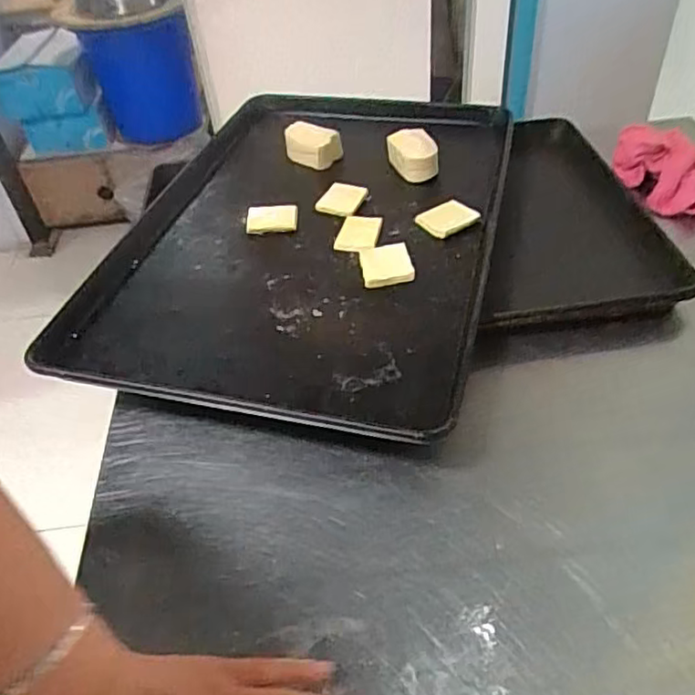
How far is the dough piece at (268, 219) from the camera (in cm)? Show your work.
Edges: (245, 221), (297, 218)
Actual span ~ 6.1 cm
Span in pixels = sqrt((297 - 245)**2 + (221 - 218)**2) = 52 px
Focal length ~ 630 px
Depth = focal length * actual span / span in pixels = 630 * 6.1 / 52 = 73.9 cm
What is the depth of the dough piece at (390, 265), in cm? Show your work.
Edges: (361, 271), (411, 261)
Actual span ~ 5.5 cm
Span in pixels = sqrt((411 - 361)**2 + (271 - 261)**2) = 51 px
Depth = focal length * actual span / span in pixels = 630 * 5.5 / 51 = 67.9 cm
